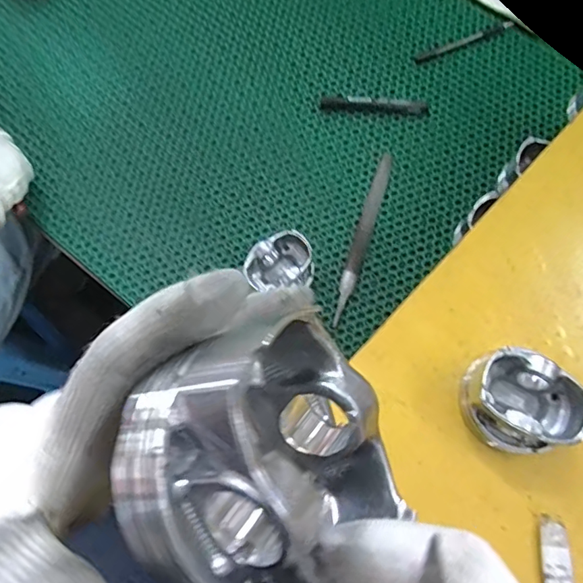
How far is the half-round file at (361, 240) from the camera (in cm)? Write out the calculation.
Edges: (388, 152), (335, 327)
Real size ≈ 22.9 cm
Size in pixels = √((388 − 335)² + (327 − 152)²) = 183 px
Focal length ≈ 500 px
Distance from the camera = focal length × real size ÷ size in pixels = 500 × 22.9 ÷ 183 = 62.6 cm
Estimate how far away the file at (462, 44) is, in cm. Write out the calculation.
Edges: (414, 61), (513, 23)
Real size ≈ 15.1 cm
Size in pixels = √((513 − 414)² + (61 − 23)²) = 106 px
Distance from the camera = focal length × real size ÷ size in pixels = 500 × 15.1 ÷ 106 = 71.2 cm
